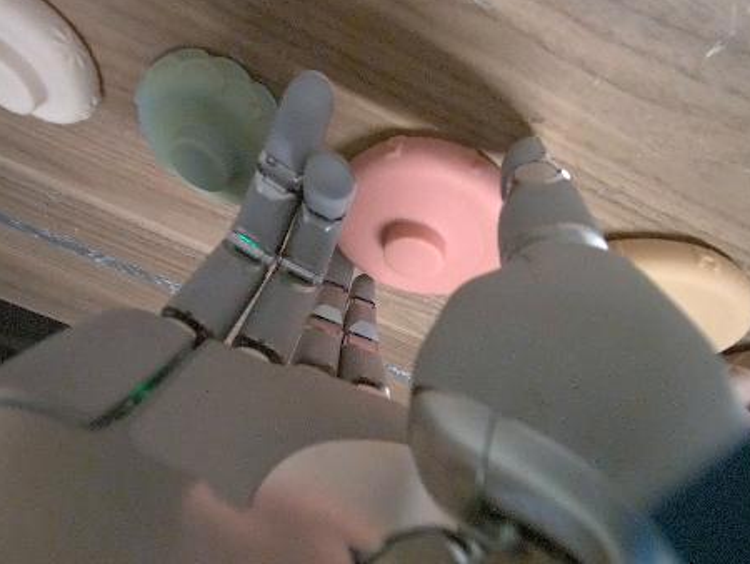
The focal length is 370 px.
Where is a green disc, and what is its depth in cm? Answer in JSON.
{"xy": [202, 117], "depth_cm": 13.4}
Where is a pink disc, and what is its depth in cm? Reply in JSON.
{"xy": [412, 231], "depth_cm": 14.8}
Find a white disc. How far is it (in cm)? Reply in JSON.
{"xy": [20, 47], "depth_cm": 13.4}
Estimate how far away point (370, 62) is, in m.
0.12
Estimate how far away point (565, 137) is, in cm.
12.8
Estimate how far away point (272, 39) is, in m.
0.13
